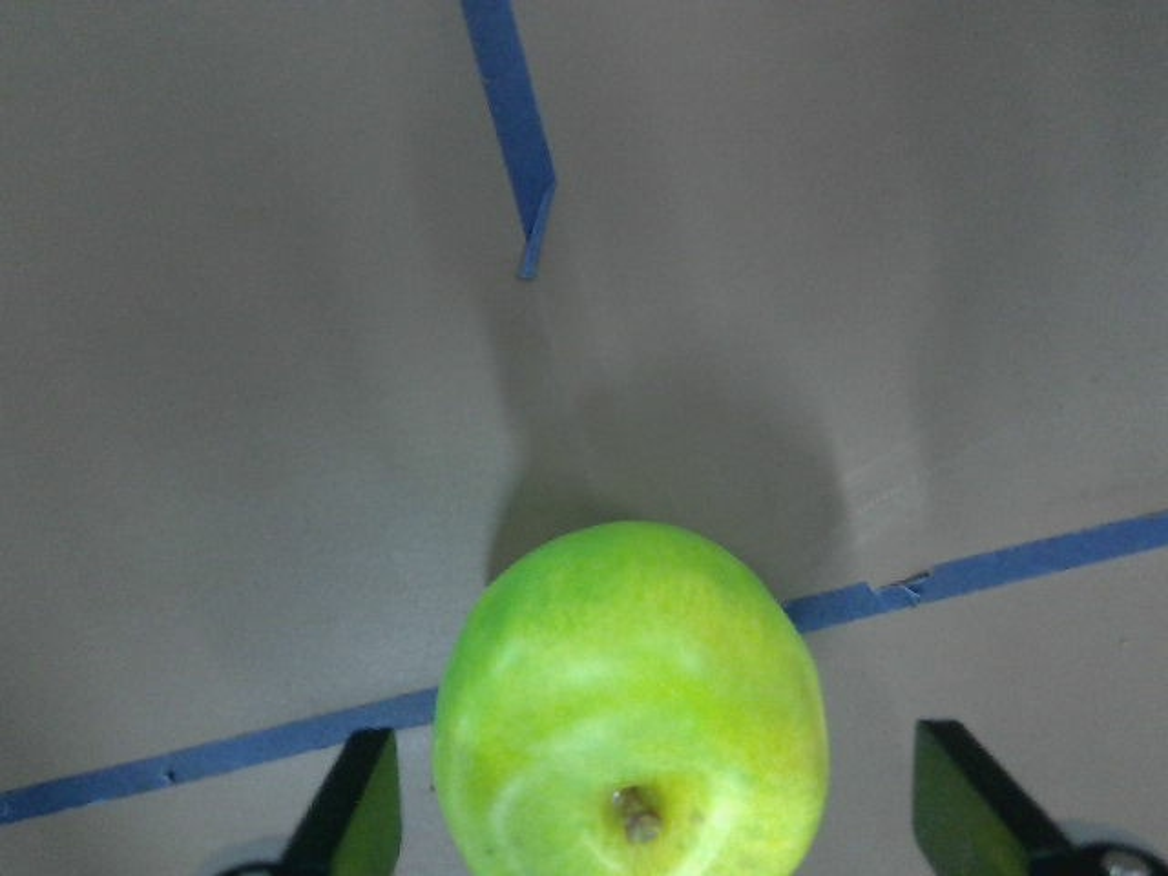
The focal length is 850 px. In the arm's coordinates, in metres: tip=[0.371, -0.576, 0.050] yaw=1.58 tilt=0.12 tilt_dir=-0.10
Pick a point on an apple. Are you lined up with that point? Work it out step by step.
Apple: at (630, 712)
Where the gripper would land: (650, 743)
Gap right in the image ≈ -0.004 m
Gap up in the image ≈ 0.011 m
Image right, in the arm's axes = (cos(yaw), sin(yaw)) = (cos(1.58), sin(1.58)) = (-0.009, 1.000)
Image up, in the arm's axes = (-sin(yaw), cos(yaw)) = (-1.000, -0.009)
Move = gap right × image right + gap up × image up = -0.004 × (-0.009, 1.000) + 0.011 × (-1.000, -0.009) = (-0.011, -0.004) m
Target = tip + move = (0.371, -0.576) + (-0.011, -0.004) = (0.360, -0.580) m
Distance to move = √((-0.011)² + (-0.004)²) = 0.012 m
Lined up (within 0.02 m)? 0.012 < 0.02, so yes
